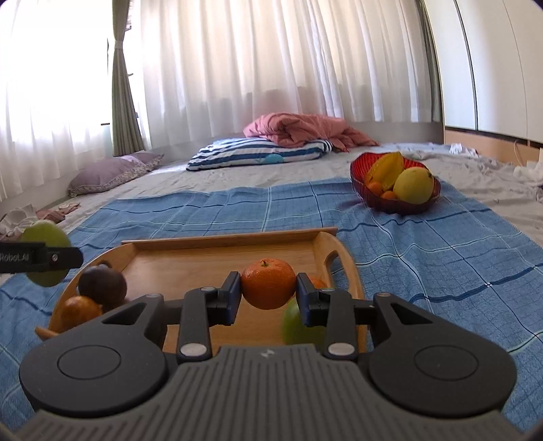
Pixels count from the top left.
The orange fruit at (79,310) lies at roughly 19.0cm from the camera.
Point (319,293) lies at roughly 10.0cm from the camera.
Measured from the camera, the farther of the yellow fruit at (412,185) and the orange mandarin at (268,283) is the yellow fruit.
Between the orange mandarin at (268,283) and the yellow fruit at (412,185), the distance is 42.6cm.
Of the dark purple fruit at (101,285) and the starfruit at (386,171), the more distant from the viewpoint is the starfruit.
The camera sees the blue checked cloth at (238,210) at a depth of 56.0cm.
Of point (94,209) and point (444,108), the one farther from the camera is point (444,108).
